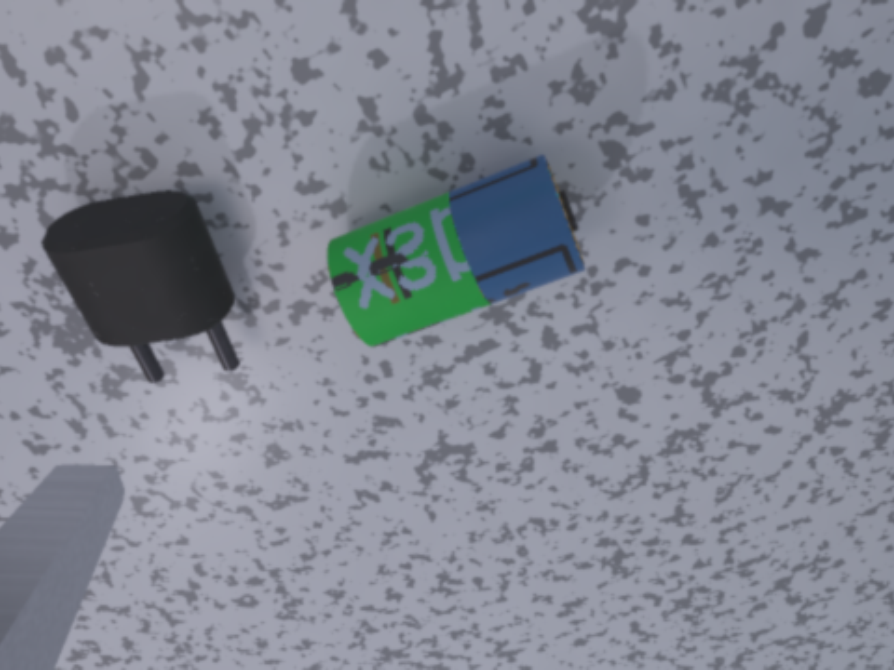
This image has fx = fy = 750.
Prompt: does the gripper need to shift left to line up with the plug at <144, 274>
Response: yes

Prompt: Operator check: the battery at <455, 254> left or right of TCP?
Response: left

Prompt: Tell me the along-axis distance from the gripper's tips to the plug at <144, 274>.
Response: 63 mm

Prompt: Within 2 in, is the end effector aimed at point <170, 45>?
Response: no

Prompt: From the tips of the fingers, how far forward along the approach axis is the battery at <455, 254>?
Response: 63 mm

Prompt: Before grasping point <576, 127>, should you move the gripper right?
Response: yes

